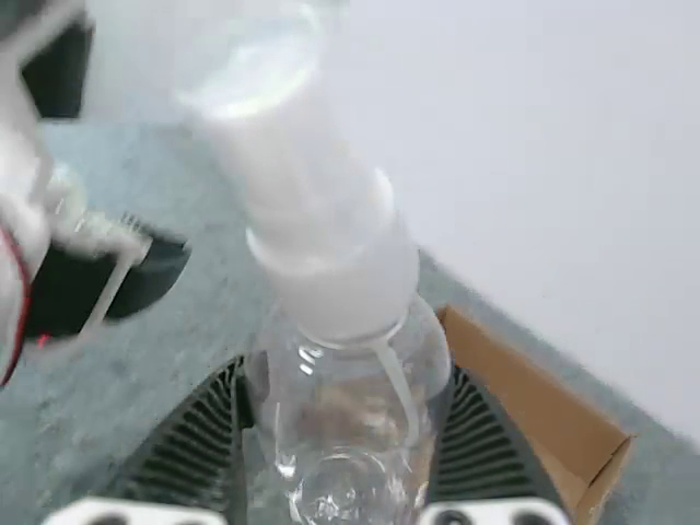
(1) Next: depth of the spot at pixel 684,130 minus depth of the bottle at pixel 347,458.
(A) 32.8 cm (B) 64.8 cm
Solution: (A) 32.8 cm
(2) Next: depth of the spot at pixel 165,158 minus depth of the spot at pixel 358,499.
(A) 51.6 cm (B) 103.8 cm
Solution: (A) 51.6 cm
(3) Next: depth of the spot at pixel 568,340 minus depth of the spot at pixel 521,501.
(A) 318.6 cm (B) 47.7 cm (C) 89.8 cm (D) 169.1 cm
Solution: (B) 47.7 cm
(4) Next: depth of the spot at pixel 619,133 minus depth of the spot at pixel 382,464.
(A) 128.4 cm (B) 84.4 cm (C) 55.4 cm (D) 36.4 cm
Solution: (D) 36.4 cm
(5) How far is the spot at pixel 382,464 from the bottle at pixel 347,458, in centimeters?
Solution: 0.8 cm
